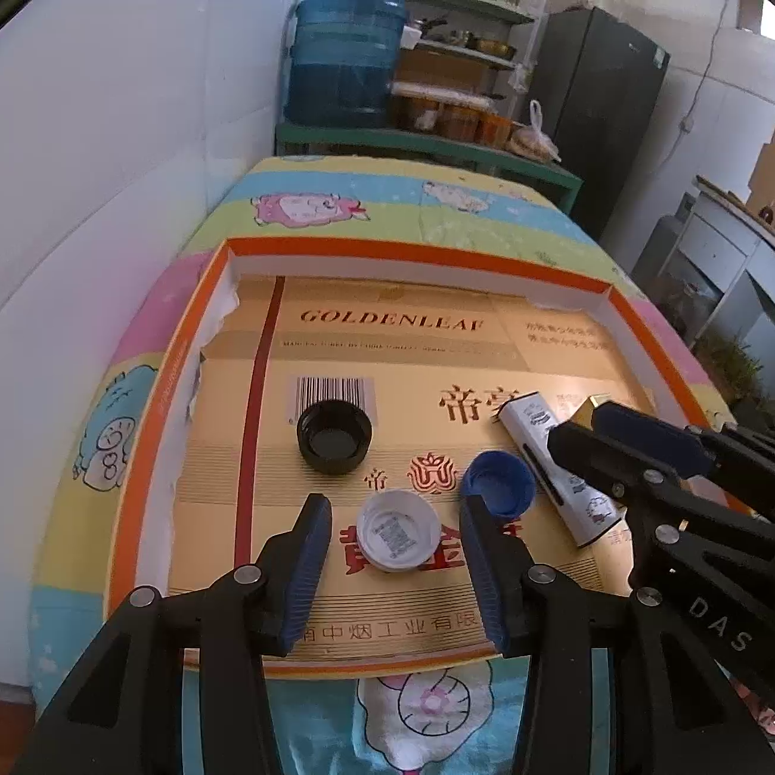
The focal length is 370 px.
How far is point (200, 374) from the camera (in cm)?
16.2
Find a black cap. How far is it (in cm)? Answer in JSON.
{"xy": [335, 434], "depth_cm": 15.3}
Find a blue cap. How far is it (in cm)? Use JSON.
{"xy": [499, 483], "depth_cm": 15.2}
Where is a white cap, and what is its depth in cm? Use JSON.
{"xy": [399, 531], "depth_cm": 13.3}
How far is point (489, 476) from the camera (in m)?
0.153
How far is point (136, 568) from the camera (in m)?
0.091
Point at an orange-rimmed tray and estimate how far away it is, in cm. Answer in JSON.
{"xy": [405, 250], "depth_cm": 22.9}
